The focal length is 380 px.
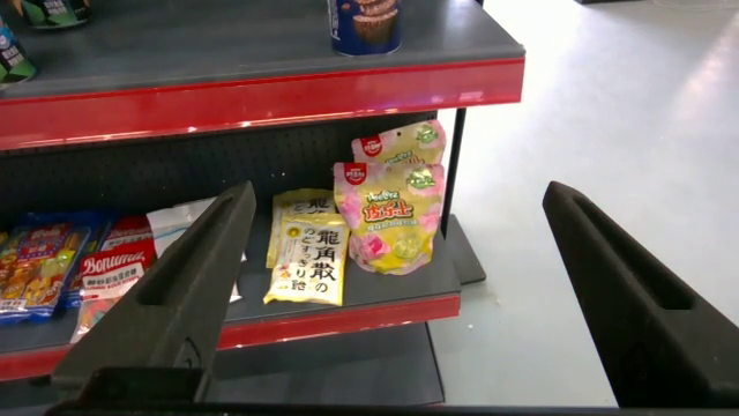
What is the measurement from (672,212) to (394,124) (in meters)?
1.366

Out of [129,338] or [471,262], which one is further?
[471,262]

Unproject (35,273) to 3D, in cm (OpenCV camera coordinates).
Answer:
(-59.0, 10.9, 66.8)

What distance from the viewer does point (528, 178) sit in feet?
5.240

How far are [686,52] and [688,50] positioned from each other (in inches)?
1.69

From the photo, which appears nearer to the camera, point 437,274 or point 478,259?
point 437,274

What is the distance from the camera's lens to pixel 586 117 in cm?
187.1

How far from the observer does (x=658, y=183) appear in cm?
159.8

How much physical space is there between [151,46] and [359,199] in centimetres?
33.8

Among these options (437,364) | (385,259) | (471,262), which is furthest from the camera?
(471,262)

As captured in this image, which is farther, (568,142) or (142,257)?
(568,142)

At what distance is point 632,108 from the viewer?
75.94 inches

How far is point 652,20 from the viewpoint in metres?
2.543

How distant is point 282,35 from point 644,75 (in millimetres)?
2421

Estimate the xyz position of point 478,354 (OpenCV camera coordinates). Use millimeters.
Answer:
(310, 415, 1108)

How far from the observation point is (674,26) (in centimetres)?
248.9

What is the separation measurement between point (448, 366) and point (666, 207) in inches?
44.60

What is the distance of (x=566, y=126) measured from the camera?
182.1cm

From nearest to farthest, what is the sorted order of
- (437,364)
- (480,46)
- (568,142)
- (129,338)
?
(129,338) < (480,46) < (437,364) < (568,142)

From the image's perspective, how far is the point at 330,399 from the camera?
948mm

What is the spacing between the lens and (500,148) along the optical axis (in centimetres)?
171.0

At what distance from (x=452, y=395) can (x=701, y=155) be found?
1.606 metres

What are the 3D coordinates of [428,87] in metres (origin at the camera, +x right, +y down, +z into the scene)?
(0.053, -0.112, 0.347)
